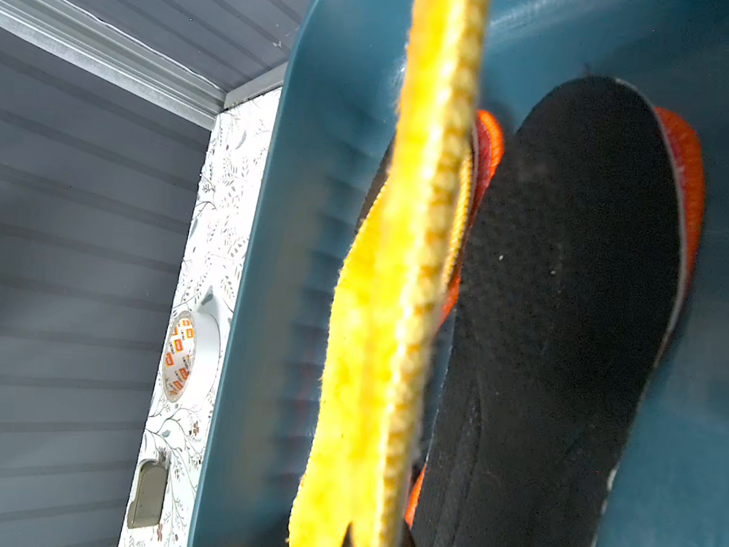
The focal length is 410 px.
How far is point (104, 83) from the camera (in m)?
0.52
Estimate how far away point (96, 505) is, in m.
0.59
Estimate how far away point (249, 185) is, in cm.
42.0
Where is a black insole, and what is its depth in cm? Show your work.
Pixel: (568, 298)
Edge pixels: (453, 348), (636, 408)
Size in pixels = sqrt((636 - 453)^2 + (408 - 348)^2) = 193 px
True size: about 7.0 cm
Depth = focal length * true size / size in pixels = 410 * 7.0 / 193 = 14.9 cm
